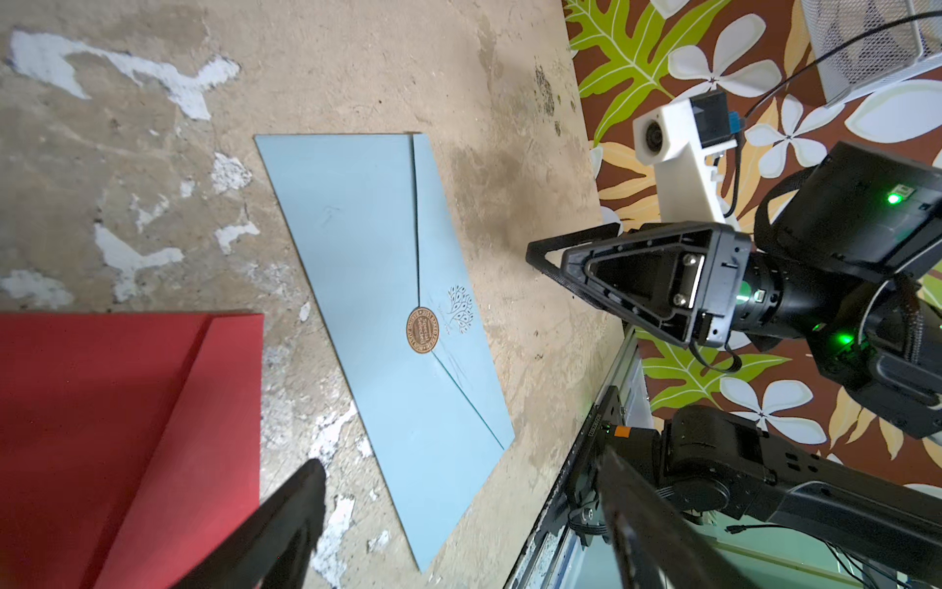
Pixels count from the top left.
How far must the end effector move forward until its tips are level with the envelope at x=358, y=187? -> 4.6 inches
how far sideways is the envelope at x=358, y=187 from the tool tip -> left by 2.3 inches
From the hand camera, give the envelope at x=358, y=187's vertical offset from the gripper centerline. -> up by 2.1 inches
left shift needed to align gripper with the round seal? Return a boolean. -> true
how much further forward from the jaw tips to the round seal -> 4.3 inches
